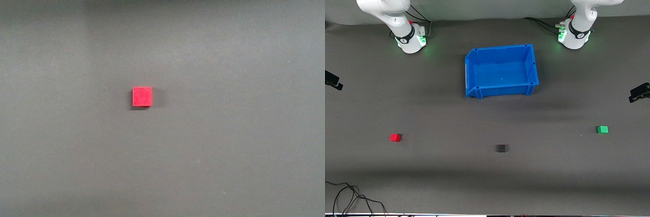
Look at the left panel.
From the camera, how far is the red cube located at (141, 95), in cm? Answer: 58.5 centimetres
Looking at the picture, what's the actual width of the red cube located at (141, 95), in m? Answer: 0.039 metres
